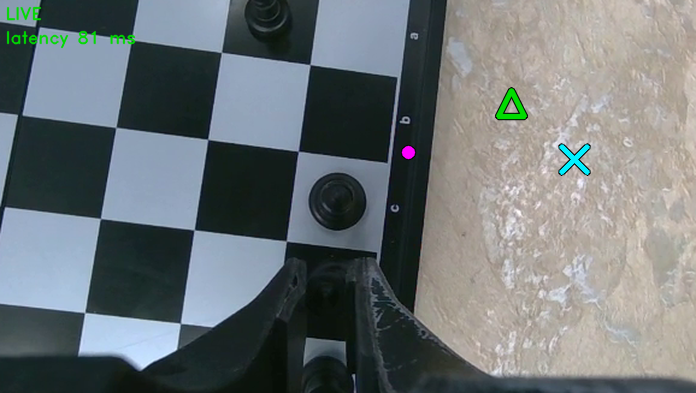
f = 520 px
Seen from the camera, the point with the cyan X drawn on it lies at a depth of 20.4 centimetres.
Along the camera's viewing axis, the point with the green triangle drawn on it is 20.4 centimetres out.
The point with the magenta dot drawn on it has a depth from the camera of 18.3 centimetres.
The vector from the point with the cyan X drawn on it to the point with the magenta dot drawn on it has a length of 7.2 centimetres.
